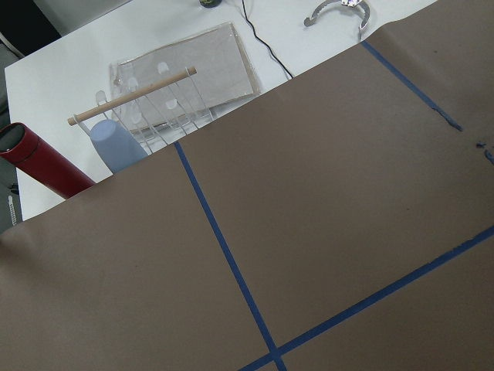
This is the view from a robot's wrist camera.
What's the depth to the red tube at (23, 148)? 605 millimetres
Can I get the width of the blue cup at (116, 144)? 66 millimetres
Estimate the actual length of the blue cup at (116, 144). 94 millimetres
